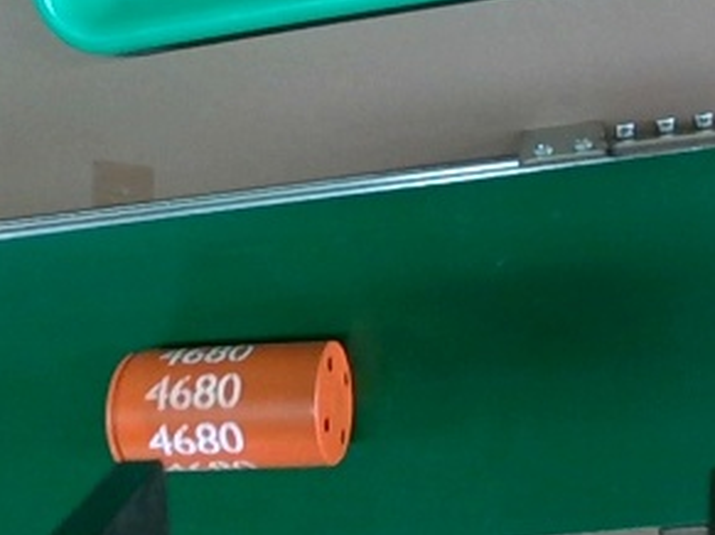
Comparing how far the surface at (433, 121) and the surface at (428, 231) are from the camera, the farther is the surface at (433, 121).
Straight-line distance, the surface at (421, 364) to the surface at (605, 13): 6.4 in.
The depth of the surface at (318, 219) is 14.4 in.
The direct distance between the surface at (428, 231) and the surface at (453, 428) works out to 3.2 in.
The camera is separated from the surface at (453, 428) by 15.1 in.
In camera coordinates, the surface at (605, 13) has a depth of 15.0 in.
